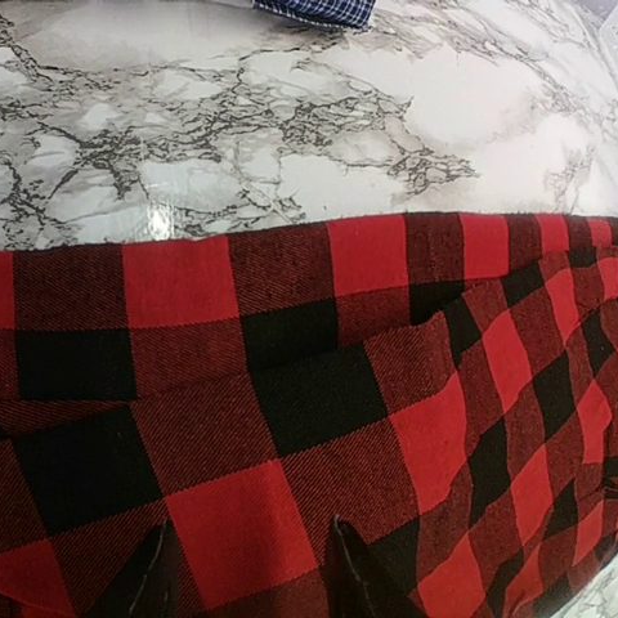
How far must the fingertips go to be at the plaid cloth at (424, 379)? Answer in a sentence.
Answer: Right now, the plaid cloth at (424, 379) is 8.4 centimeters from the gripper tips.
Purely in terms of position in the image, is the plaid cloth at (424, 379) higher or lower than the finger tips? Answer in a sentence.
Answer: The plaid cloth at (424, 379) is higher in the image.
